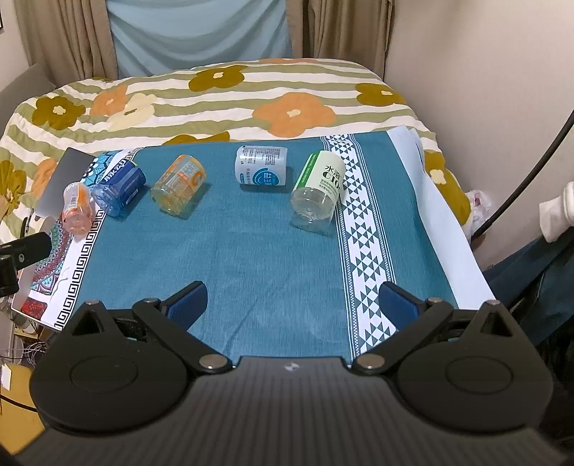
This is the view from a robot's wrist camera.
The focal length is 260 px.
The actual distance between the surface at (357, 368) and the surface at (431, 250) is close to 34.0 cm.
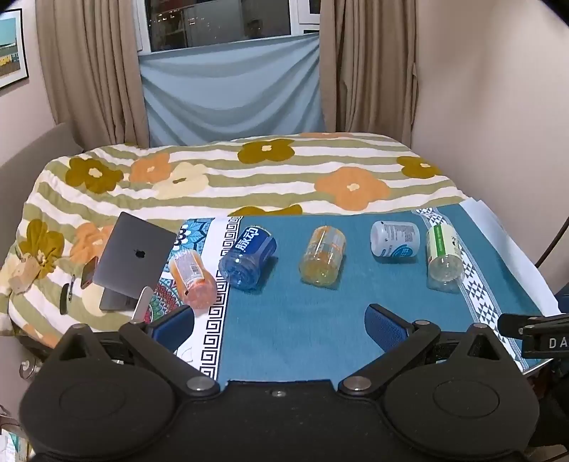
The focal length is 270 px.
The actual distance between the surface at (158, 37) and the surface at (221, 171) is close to 105.4 cm.
